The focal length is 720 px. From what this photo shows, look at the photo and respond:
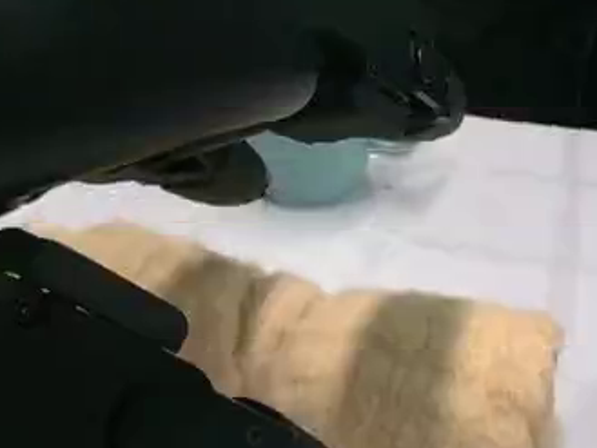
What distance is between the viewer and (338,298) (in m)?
0.214

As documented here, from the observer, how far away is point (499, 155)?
44.8 cm

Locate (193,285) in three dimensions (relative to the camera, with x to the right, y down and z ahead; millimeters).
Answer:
(-31, 19, 215)

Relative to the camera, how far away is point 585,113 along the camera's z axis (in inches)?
30.76

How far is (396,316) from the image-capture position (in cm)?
20.2

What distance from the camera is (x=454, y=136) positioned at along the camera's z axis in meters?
0.477

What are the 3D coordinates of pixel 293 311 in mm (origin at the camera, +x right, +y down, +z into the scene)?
(-1, 26, 211)

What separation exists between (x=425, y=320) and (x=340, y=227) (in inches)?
6.87

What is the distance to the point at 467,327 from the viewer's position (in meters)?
0.195

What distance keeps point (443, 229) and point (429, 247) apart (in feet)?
0.065

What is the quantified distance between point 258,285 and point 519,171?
25.9cm

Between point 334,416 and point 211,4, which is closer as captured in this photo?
point 211,4

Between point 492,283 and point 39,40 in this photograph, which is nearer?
point 39,40

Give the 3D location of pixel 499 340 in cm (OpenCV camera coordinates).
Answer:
(5.5, 3.2, 19.1)

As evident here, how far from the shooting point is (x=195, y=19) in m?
0.073

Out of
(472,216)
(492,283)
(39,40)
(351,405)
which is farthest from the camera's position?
(472,216)

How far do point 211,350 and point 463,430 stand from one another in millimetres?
74

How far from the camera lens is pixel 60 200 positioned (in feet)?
1.348

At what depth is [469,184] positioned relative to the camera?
16.30 inches

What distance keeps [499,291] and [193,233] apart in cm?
15.6

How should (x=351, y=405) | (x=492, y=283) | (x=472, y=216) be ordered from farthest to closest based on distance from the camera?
(x=472, y=216) > (x=492, y=283) > (x=351, y=405)
